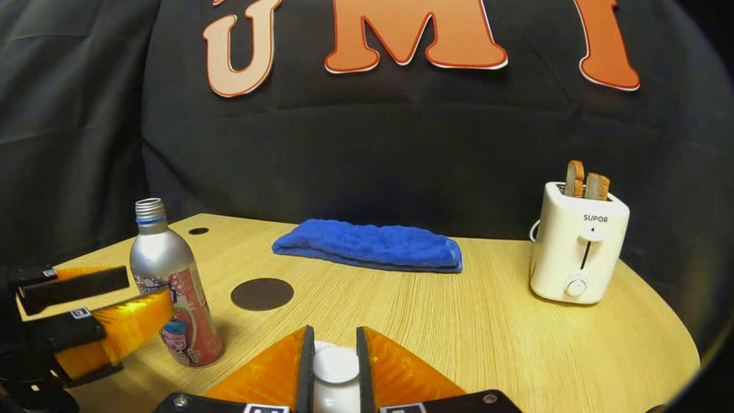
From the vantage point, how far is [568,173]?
15.34 inches

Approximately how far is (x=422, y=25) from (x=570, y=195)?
0.431 m

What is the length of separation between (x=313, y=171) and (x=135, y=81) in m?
0.844

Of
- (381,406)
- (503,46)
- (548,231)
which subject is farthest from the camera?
(503,46)

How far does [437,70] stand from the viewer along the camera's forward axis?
0.476 meters

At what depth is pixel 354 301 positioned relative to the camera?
379mm

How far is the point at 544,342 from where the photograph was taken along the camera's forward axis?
0.824 ft

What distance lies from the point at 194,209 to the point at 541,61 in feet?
3.449

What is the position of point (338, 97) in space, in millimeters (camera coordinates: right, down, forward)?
(-56, -263, 566)

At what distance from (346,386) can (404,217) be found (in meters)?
0.529

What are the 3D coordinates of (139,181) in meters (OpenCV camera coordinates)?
(-0.806, -0.103, 0.777)

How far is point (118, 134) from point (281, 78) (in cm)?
65.3

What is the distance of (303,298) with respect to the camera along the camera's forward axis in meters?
0.383

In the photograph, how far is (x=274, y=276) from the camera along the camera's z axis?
44.2 centimetres

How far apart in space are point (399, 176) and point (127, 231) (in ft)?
2.989

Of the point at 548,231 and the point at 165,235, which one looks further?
the point at 548,231

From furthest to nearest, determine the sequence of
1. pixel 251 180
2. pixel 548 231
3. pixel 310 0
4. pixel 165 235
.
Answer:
1. pixel 251 180
2. pixel 310 0
3. pixel 548 231
4. pixel 165 235

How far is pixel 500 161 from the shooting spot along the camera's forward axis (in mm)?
502

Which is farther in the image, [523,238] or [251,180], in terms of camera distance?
[251,180]

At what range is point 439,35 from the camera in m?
0.440

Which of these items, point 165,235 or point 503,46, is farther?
point 503,46

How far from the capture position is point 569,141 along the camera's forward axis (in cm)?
42.6

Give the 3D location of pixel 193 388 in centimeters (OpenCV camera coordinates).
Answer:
(-15.9, 20.2, 18.1)
